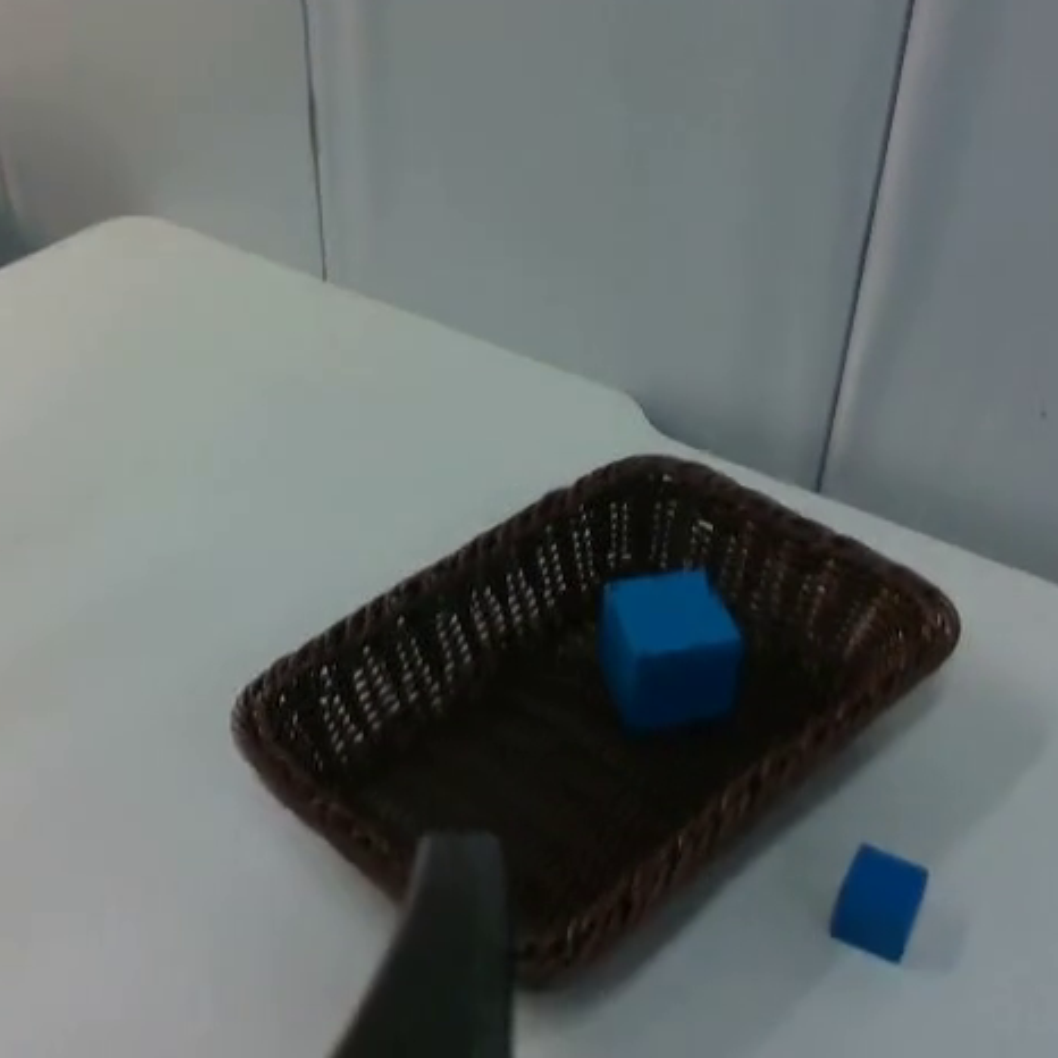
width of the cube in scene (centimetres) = 6.8
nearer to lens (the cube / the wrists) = wrists
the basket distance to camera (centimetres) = 64.4
